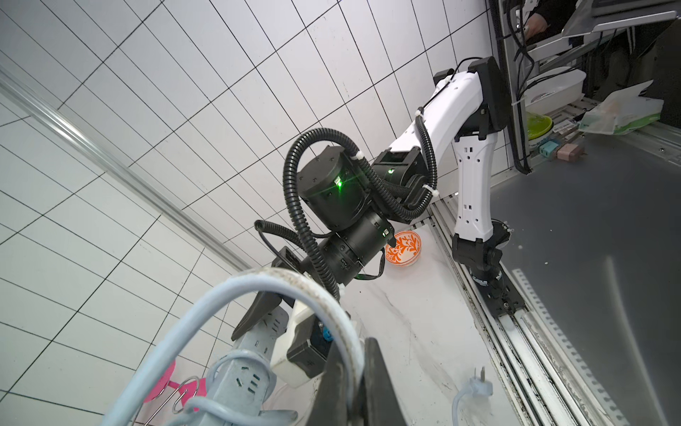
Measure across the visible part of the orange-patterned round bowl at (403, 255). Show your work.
Physical span ≈ 9.8 cm
Edges: (403, 231), (403, 266)
Apparent span = 266 − 231 = 35 px
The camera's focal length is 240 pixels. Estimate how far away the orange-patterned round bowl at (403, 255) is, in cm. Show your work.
Distance = focal length × physical span ÷ apparent span = 240 × 9.8 ÷ 35 = 67.2 cm
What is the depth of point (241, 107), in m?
0.585
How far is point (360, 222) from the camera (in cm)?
27.5
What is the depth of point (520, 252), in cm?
57.0
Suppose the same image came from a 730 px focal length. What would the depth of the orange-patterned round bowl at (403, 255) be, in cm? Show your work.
Distance = focal length × physical span ÷ apparent span = 730 × 9.8 ÷ 35 = 204.4 cm
